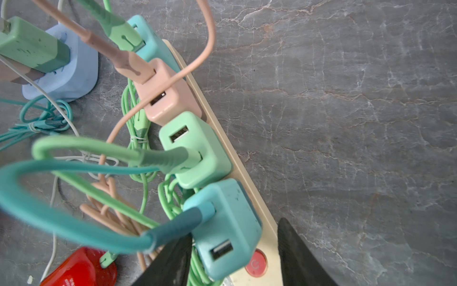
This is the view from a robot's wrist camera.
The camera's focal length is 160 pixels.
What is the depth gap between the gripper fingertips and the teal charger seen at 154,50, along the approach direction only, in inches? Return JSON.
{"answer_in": 3.1}
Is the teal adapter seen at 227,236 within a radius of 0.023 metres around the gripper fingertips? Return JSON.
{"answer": true}
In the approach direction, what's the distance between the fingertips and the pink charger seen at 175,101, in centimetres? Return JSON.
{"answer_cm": 4.9}
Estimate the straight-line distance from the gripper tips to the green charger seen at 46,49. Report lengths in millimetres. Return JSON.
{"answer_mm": 268}
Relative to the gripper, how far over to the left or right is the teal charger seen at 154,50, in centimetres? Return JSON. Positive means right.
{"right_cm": -6.2}
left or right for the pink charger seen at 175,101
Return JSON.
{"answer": "left"}
